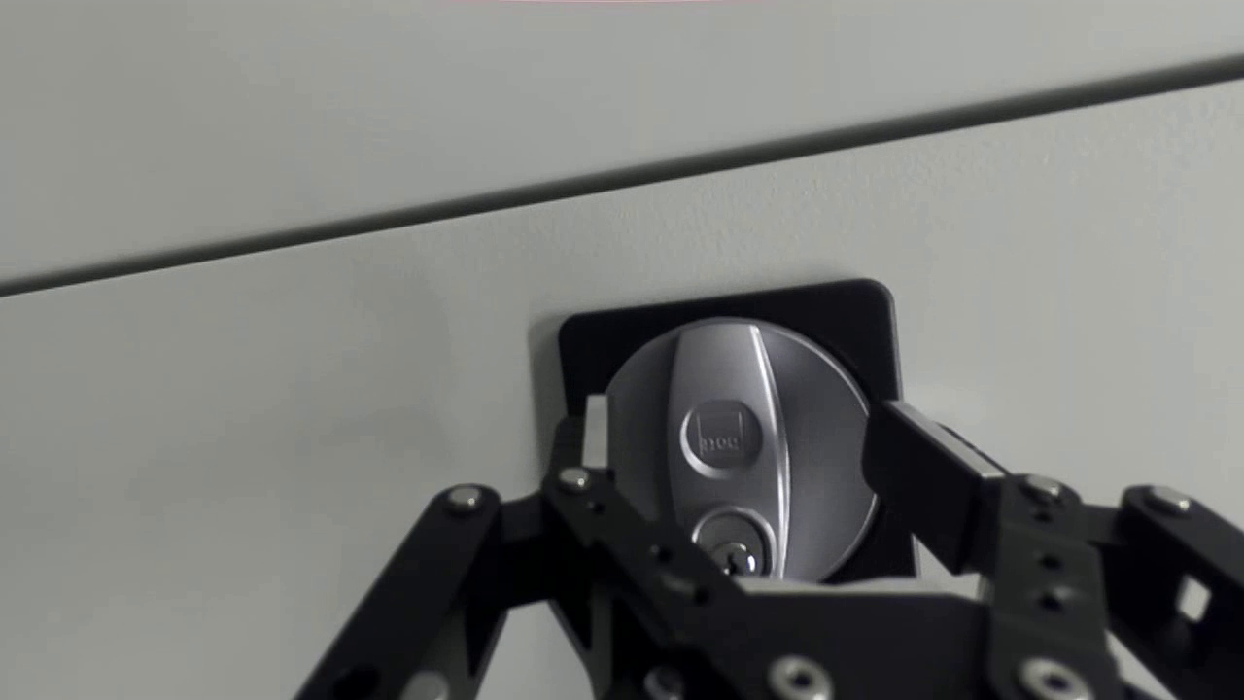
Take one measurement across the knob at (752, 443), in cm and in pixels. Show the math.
True size ≈ 7.3 cm
Endpoints: (614, 374), (876, 505)
Size in pixels = √((876 - 614)² + (505 - 374)²) = 293 px
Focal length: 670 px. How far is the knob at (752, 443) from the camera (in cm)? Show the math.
Depth = focal length × true size / size in pixels = 670 × 7.3 / 293 = 16.7 cm
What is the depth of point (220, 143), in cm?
22.3
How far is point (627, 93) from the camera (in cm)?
18.5
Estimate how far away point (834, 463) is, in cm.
16.3
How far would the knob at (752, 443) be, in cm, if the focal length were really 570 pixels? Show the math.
Depth = focal length × true size / size in pixels = 570 × 7.3 / 293 = 14.2 cm
